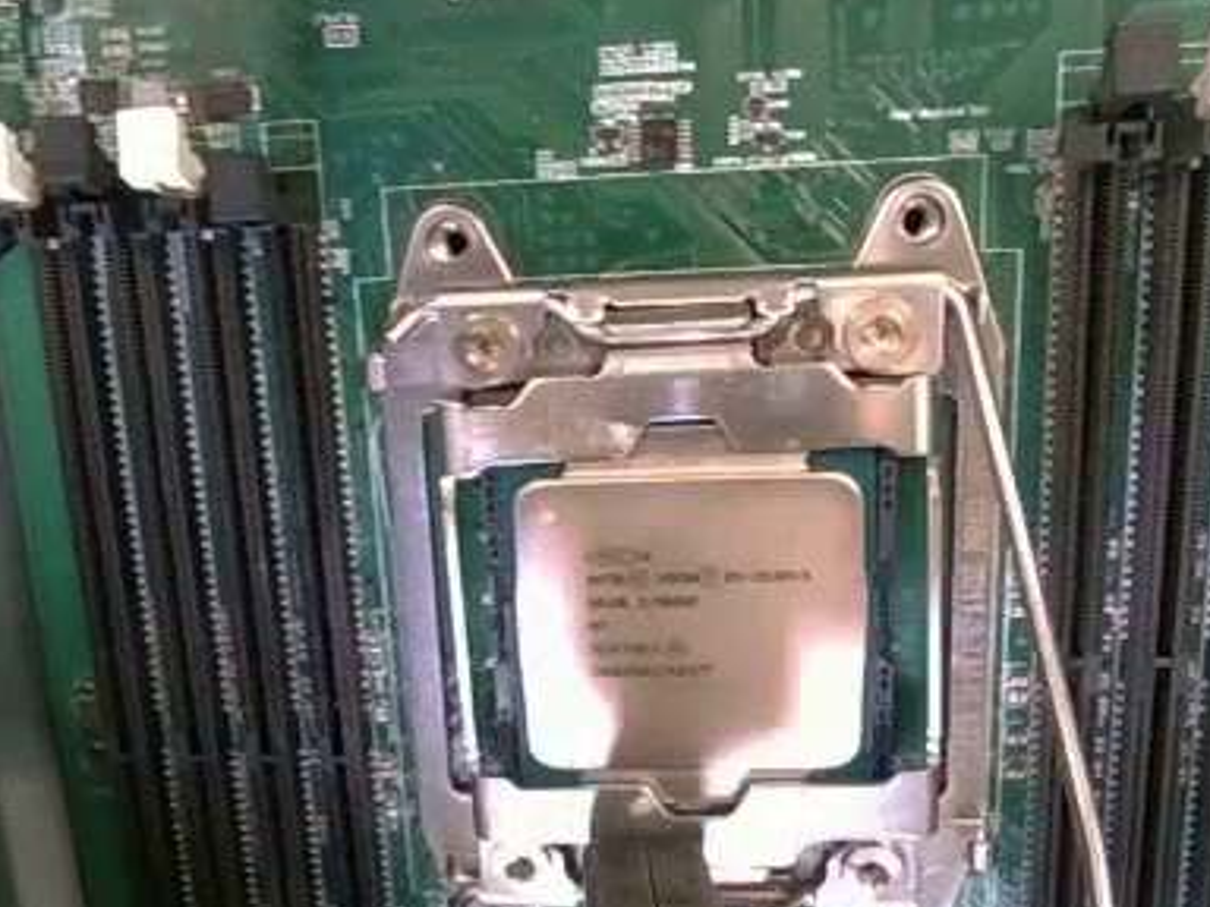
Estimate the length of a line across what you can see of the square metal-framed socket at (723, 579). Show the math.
Real span ≈ 8.1 cm
Endpoints: (396, 611), (1033, 550)
Span in the image = √((1033 − 396)² + (611 − 550)²) = 640 px
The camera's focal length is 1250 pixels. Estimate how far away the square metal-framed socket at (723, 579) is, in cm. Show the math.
Depth = focal length × real span ÷ span in the image = 1250 × 8.1 ÷ 640 = 15.8 cm
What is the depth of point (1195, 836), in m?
0.16
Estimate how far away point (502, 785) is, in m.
0.17
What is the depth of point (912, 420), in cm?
14.6
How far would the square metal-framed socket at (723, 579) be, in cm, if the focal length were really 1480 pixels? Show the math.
Depth = focal length × real span ÷ span in the image = 1480 × 8.1 ÷ 640 = 18.7 cm
